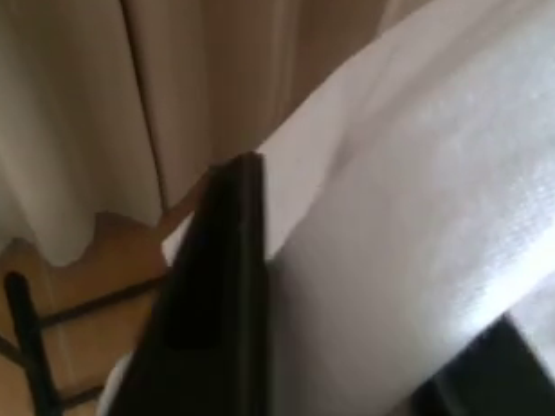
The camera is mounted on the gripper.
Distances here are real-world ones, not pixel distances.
The spot at (291, 27) lies at a distance from the spot at (76, 301) of about 27 inches.
Comparing how far the spot at (291, 27) and the spot at (76, 301) are from the camera, the farther is the spot at (76, 301).
The camera sees the spot at (4, 44) at a depth of 29 inches.
From where the picture was taken, the spot at (47, 235) is about 44 inches away.
